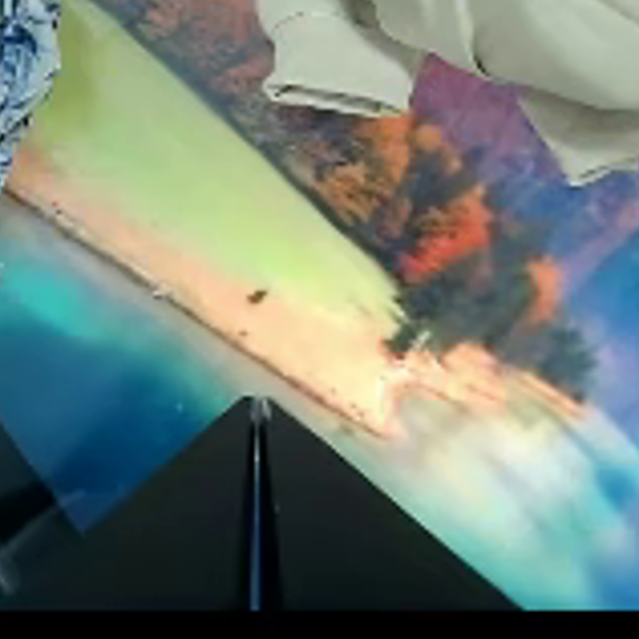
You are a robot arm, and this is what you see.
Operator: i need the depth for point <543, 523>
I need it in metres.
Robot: Roughly 0.489 metres.
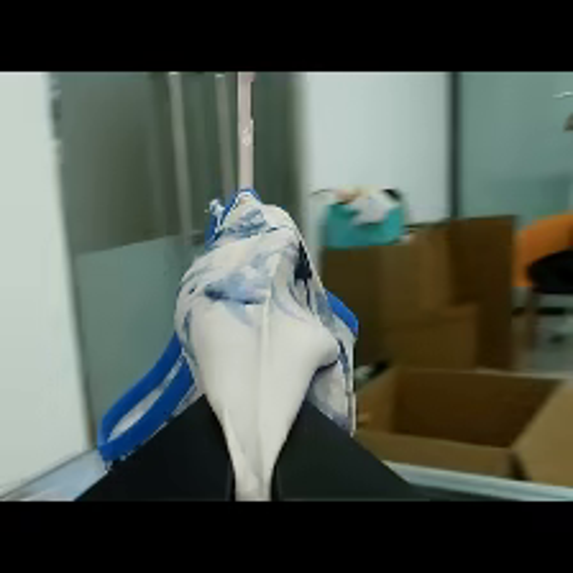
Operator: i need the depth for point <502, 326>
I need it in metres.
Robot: Roughly 1.786 metres.
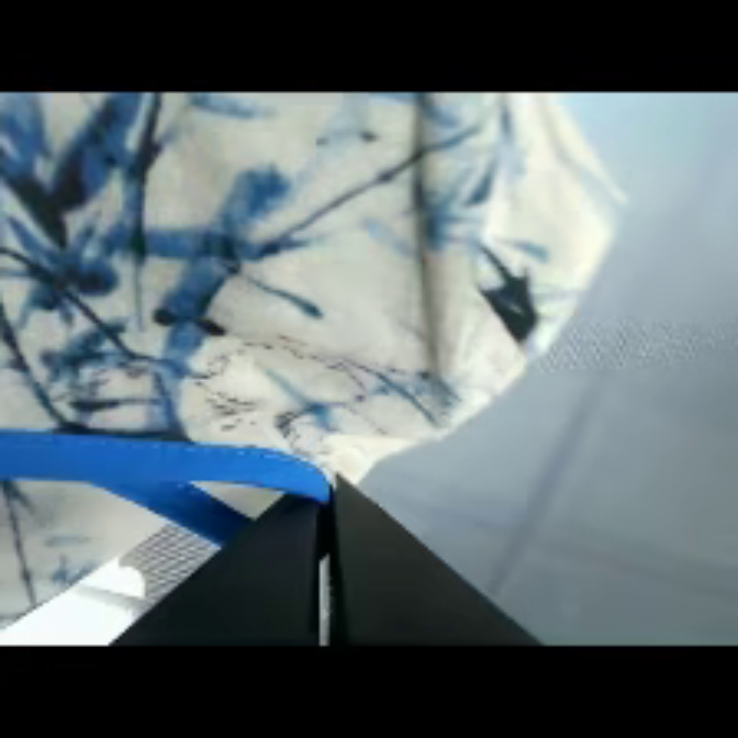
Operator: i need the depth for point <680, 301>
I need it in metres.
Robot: Roughly 0.215 metres.
